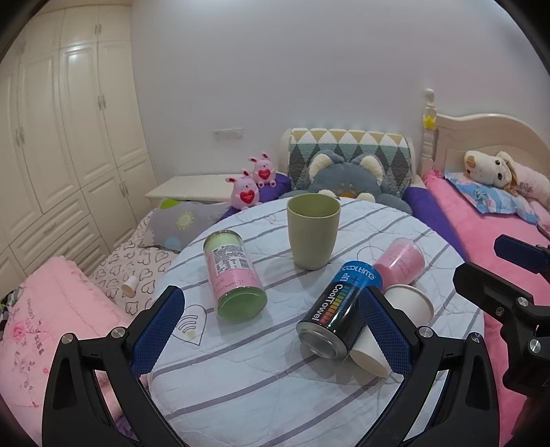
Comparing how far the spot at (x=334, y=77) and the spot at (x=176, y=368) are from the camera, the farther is the spot at (x=334, y=77).
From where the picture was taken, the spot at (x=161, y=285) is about 317 mm away.
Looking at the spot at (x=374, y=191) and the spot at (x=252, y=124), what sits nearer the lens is the spot at (x=374, y=191).
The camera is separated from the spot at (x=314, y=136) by 1047 mm.
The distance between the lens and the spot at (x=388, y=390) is 145 mm.
